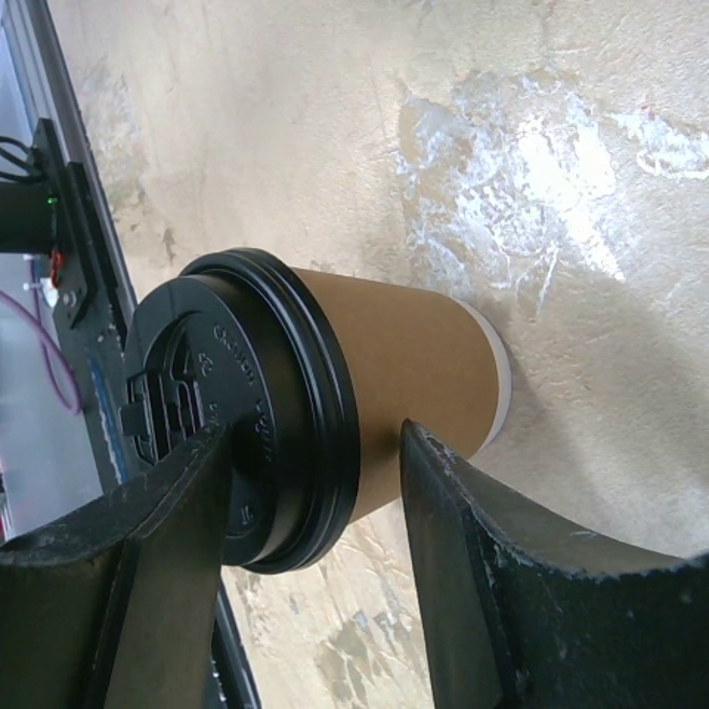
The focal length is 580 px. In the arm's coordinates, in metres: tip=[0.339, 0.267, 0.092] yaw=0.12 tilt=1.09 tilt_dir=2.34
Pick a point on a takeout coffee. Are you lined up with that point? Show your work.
Takeout coffee: at (408, 370)
Where the gripper would land if lowered vertically: (317, 433)
Error right in the image ≈ 0.011 m
Error up in the image ≈ 0.016 m
Image right, in the arm's axes = (cos(yaw), sin(yaw)) = (cos(0.12), sin(0.12)) = (0.993, 0.120)
Image up, in the arm's axes = (-sin(yaw), cos(yaw)) = (-0.120, 0.993)
Move = error right × image right + error up × image up = 0.011 × (0.993, 0.120) + 0.016 × (-0.120, 0.993) = (0.009, 0.017) m
New position = tip + move = (0.339, 0.267) + (0.009, 0.017) = (0.348, 0.284) m
Length of the move = √(0.009² + 0.017²) = 0.019 m
Lined up (within 0.02 m)? 0.019 < 0.02, so yes
